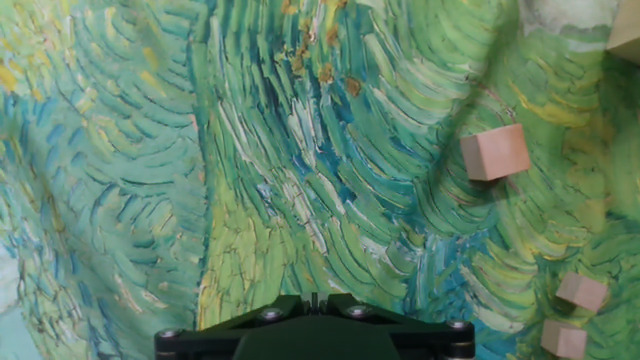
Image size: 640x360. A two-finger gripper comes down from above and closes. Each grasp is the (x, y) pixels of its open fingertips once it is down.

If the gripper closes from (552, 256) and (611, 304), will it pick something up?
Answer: Yes

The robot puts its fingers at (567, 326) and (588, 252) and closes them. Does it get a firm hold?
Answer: No

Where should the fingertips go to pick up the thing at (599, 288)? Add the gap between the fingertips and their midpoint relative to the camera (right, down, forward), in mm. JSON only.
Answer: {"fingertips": [[543, 280], [610, 292]], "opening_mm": 54, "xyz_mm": [185, 81, 330]}

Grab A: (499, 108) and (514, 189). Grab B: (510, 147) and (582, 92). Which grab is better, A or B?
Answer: A

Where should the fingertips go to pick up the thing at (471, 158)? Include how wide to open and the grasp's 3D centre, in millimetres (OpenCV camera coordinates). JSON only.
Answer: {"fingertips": [[443, 166], [531, 136]], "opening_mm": 68, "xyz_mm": [116, -17, 320]}

